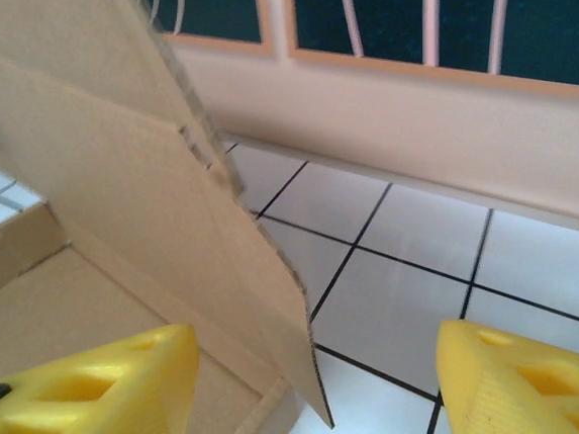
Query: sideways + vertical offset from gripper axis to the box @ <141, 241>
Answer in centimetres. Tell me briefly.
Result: The gripper should go 9.5 cm left and 5.0 cm down.
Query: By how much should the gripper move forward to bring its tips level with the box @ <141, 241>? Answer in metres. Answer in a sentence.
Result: The forward distance from the fingertips along the gripper's pointing direction to the box @ <141, 241> is 0.119 m.
